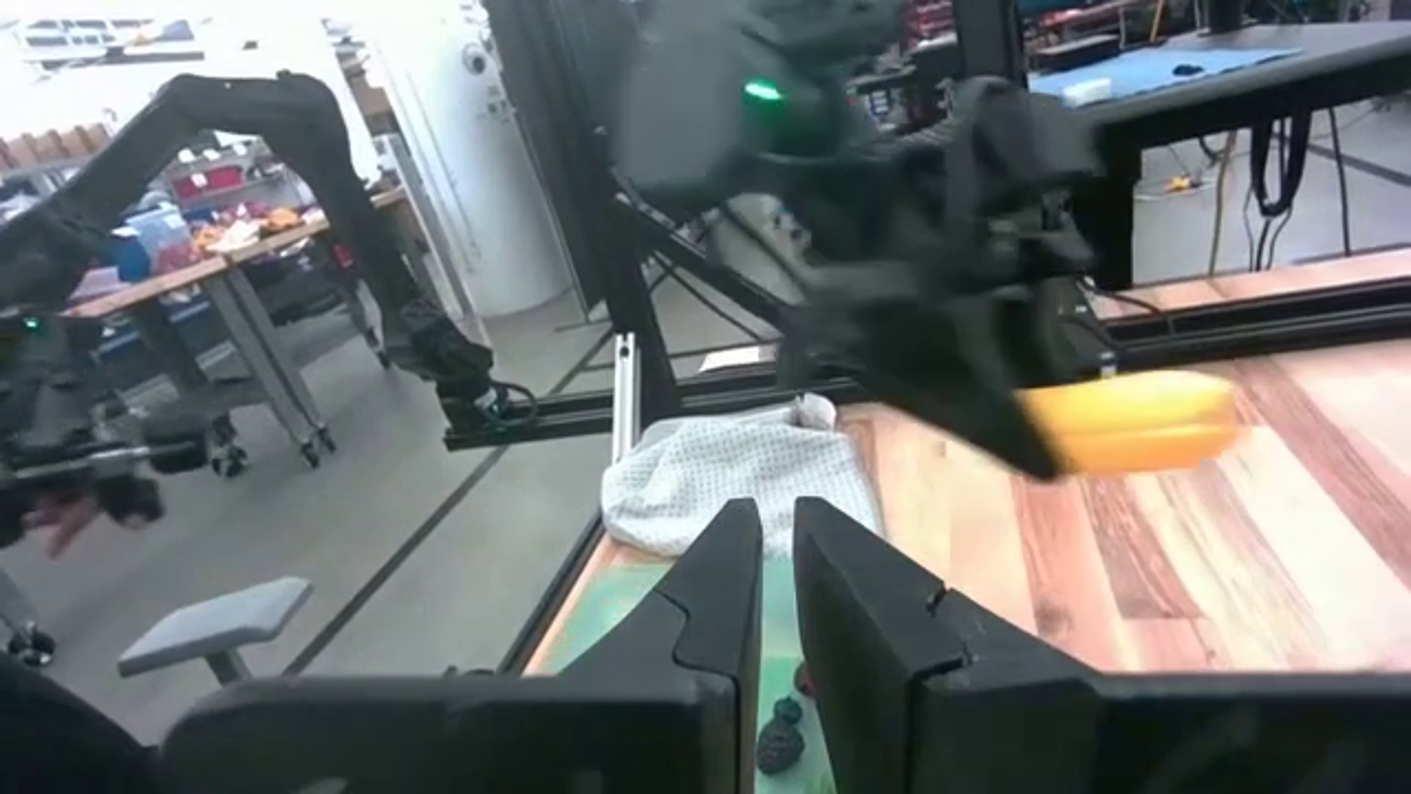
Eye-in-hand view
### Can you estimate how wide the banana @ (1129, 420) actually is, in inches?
~1.4 inches

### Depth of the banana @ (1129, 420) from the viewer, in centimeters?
~26.0 centimeters

